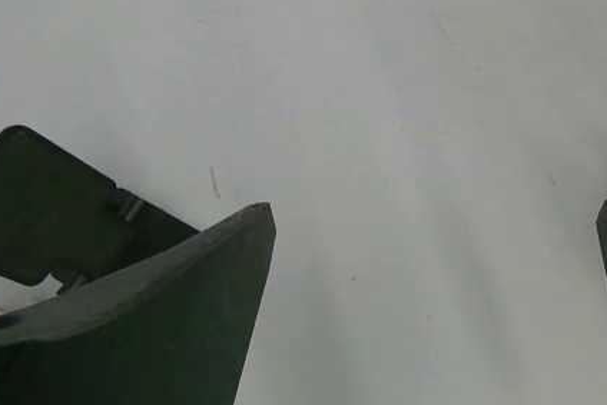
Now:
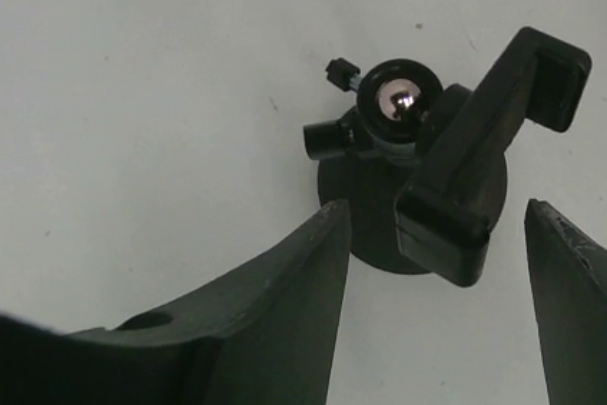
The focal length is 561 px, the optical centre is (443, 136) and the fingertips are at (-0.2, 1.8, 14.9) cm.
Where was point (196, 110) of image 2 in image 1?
[484, 179]
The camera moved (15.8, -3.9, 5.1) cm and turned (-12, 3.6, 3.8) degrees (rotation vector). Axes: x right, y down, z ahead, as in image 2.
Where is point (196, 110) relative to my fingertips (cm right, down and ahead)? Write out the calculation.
Match in image 1: (484, 179)
Lens distortion: small
Without the rotation = (484, 179) rotated by (12, -3.6, -3.8) degrees = (448, 59)
Disparity in x = 448 − 196 = 252 px
Pixels from centre = 448 − 443 = 5 px
Depth = (focal length × move right − pixels from centre × move ahead) ÷ disparity = (561 × 15.8 − 5 × 5.1) ÷ 252 = (8863.8 − 25.5) ÷ 252 = 8838.3 ÷ 252 = 35.1 cm
Right of the camera = (x − centre x) × depth ÷ focal length = (196 − 443) × 35.1 ÷ 561 = -15.5 cm
Down from the camera = (y − centre y) × depth ÷ focal length = (110 − 136) × 35.1 ÷ 561 = -1.6 cm
Offset = (right, down, depth) − fingertips = (-15.5, -1.6, 35.1) − (-0.2, 1.8, 14.9) = (-15.3, -3.4, 20.2) cm
If I closed now, would that point be between the fingertips? no
